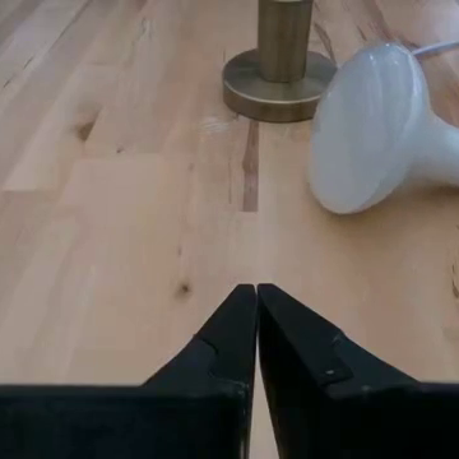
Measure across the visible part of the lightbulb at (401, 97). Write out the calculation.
Physical size ≈ 7.0 cm
Edge pixels: (392, 45), (415, 179)
Size in the image = √((415 − 392)² + (179 − 45)²) = 136 px
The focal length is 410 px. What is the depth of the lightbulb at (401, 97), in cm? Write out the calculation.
Depth = focal length × physical size / size in the image = 410 × 7.0 / 136 = 21.1 cm
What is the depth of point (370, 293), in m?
0.217
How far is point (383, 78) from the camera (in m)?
0.206
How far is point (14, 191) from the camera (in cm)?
28.2
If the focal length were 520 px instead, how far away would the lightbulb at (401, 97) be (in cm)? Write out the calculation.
Depth = focal length × physical size / size in the image = 520 × 7.0 / 136 = 26.8 cm
